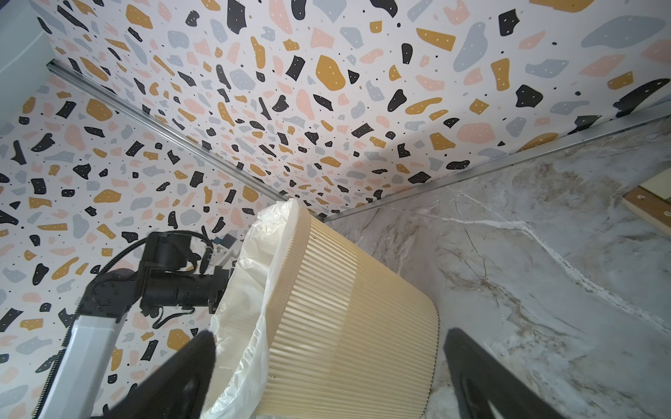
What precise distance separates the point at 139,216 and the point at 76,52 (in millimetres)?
437

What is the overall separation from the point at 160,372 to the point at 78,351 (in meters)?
0.470

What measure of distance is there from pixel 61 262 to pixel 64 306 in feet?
0.368

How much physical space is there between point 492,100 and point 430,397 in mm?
447

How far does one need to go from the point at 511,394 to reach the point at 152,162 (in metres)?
0.978

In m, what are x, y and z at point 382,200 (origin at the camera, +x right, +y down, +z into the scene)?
(0.157, -0.021, 0.711)

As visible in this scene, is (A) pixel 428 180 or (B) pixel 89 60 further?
(B) pixel 89 60

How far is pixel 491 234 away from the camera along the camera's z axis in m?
0.391

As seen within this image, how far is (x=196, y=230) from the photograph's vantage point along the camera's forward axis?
2.679 feet

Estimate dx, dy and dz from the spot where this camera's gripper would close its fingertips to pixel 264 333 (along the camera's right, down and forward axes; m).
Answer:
(-0.066, 0.065, 0.138)

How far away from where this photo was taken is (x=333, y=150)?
628mm

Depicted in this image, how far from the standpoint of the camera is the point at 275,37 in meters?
0.420

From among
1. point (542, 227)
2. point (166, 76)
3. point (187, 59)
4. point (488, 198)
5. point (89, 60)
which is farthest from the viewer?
point (89, 60)

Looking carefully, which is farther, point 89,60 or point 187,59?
point 89,60

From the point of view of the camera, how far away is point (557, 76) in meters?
0.326

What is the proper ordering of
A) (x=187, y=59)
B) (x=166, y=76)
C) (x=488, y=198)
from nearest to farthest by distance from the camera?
1. (x=488, y=198)
2. (x=187, y=59)
3. (x=166, y=76)

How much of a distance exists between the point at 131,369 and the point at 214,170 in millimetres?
611

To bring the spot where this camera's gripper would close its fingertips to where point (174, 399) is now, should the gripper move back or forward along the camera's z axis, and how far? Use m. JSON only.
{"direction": "back", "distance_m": 0.023}

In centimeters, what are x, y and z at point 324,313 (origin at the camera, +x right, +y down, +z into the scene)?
(-0.7, 11.5, 27.6)

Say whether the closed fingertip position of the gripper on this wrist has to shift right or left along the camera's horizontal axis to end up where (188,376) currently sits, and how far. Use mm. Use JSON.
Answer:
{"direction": "left", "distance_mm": 48}

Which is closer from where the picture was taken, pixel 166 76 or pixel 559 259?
pixel 559 259

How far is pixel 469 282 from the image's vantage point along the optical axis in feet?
1.263

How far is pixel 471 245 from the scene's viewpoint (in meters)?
0.410

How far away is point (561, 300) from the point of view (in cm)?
28.6

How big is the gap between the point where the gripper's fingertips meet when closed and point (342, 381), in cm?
24.3

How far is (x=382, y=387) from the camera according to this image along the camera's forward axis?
32.2 cm

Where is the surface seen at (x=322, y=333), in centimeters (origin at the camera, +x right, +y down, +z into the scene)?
(-0.9, 13.6, 27.3)
